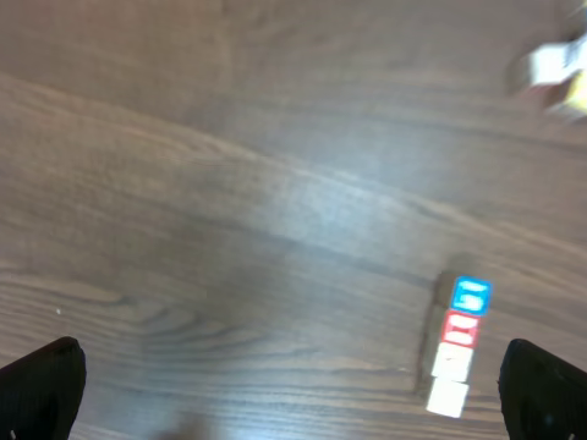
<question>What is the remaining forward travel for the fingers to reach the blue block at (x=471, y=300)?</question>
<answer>8.3 in</answer>
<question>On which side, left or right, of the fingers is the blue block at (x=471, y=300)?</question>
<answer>right</answer>
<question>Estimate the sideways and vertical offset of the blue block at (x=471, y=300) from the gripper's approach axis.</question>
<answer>right by 6.4 in; down by 5.6 in</answer>
